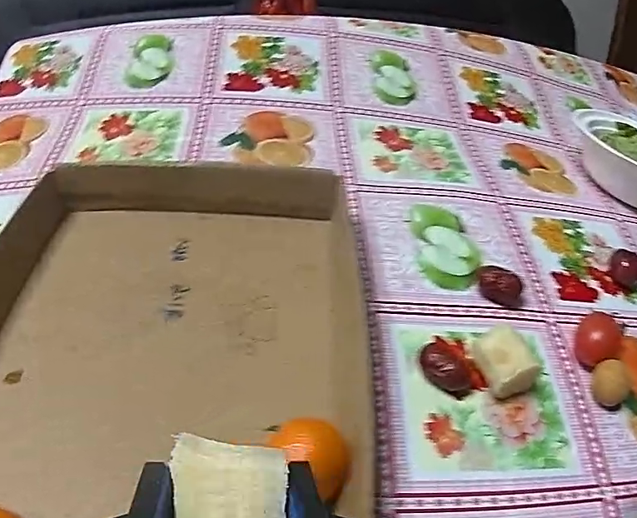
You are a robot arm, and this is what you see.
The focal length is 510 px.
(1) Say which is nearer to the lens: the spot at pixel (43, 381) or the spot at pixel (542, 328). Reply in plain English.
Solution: Closer: the spot at pixel (43, 381)
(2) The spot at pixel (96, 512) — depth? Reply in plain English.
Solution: 0.182 metres from the camera.
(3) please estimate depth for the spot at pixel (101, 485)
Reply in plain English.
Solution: Its depth is about 0.192 metres.
